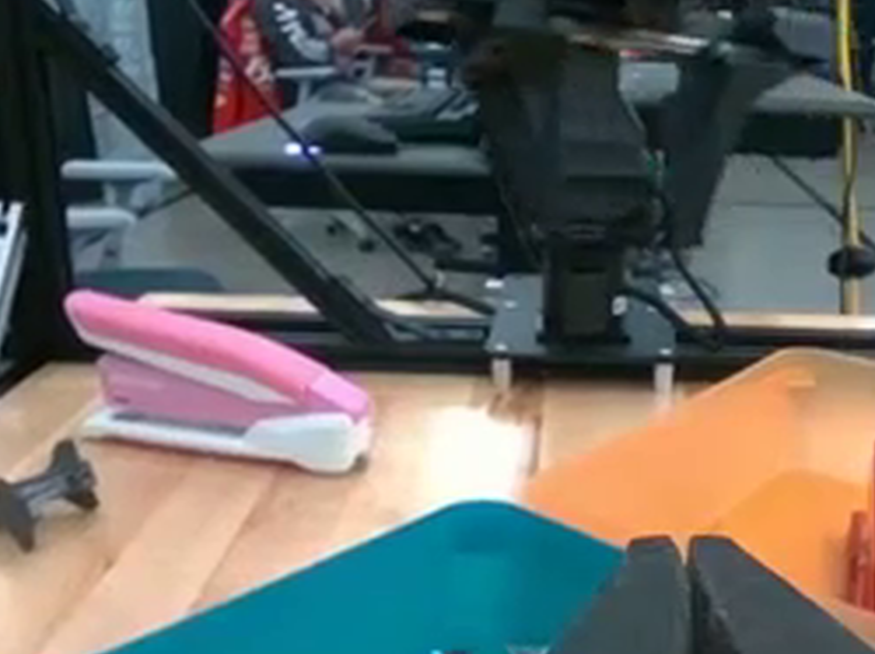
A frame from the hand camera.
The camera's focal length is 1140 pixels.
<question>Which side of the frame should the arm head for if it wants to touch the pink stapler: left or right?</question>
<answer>left</answer>
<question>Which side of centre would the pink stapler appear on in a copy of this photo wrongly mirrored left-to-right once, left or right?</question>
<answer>right</answer>
